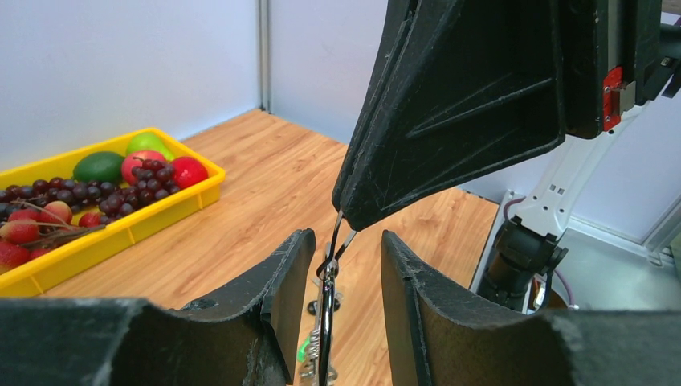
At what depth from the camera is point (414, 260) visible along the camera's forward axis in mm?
108

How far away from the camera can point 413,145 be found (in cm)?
11.5

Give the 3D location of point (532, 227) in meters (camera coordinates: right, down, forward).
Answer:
(0.255, 0.042, 0.473)

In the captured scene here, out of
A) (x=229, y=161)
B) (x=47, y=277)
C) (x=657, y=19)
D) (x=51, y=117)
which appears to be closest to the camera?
(x=657, y=19)

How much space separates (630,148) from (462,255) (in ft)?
1.28

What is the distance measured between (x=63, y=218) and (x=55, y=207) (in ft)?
0.06

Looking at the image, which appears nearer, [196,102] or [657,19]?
[657,19]

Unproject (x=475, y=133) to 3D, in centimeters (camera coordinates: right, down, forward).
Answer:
(4.5, -2.2, 12.1)

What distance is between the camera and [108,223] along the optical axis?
525mm

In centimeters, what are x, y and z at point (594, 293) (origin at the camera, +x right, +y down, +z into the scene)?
(42.8, 16.8, 59.3)

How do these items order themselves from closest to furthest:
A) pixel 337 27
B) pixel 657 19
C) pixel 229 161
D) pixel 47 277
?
pixel 657 19 < pixel 47 277 < pixel 229 161 < pixel 337 27

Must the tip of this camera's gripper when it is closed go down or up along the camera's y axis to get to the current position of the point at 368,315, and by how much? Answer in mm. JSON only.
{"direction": "down", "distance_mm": 156}

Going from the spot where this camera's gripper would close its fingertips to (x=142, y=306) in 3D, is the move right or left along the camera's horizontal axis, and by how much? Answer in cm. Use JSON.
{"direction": "left", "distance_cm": 1.9}

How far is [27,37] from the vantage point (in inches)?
21.01

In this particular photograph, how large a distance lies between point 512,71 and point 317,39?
0.85 metres

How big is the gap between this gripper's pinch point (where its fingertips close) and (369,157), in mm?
49

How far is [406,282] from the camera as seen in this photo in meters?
0.09

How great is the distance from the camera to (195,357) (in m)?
0.04

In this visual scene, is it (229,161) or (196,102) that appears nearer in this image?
(229,161)

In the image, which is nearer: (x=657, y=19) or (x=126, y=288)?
(x=657, y=19)

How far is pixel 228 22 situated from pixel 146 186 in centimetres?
49.3

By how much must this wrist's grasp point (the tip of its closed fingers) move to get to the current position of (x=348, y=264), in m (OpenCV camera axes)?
(0.005, 0.097, 0.431)

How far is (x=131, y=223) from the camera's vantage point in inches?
20.35

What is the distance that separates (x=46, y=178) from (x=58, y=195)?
0.09m

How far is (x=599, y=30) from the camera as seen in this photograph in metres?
0.09

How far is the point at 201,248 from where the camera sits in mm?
568

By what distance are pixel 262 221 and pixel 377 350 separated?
30.8 cm
